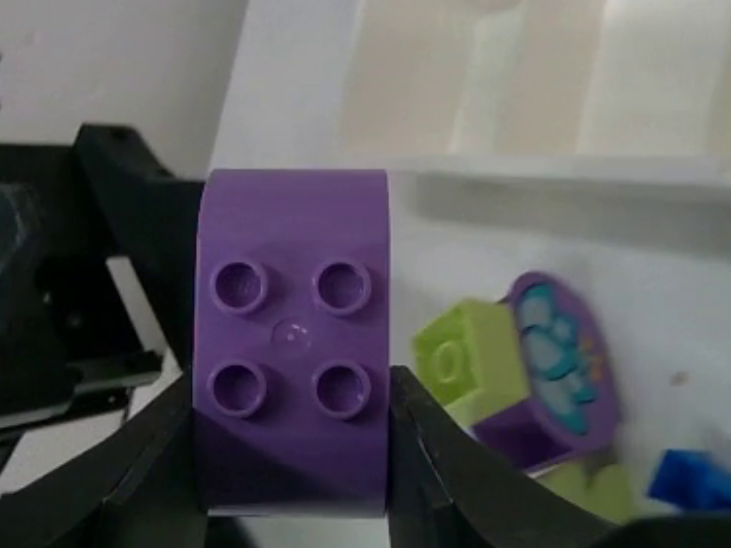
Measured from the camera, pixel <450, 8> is 34.6 cm away.
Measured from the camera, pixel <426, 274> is 36.9 cm away.
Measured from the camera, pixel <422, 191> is 38.4 cm away.
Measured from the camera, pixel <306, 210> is 12.8 cm away.
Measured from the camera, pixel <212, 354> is 12.3 cm away.
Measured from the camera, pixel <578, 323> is 26.4 cm away.
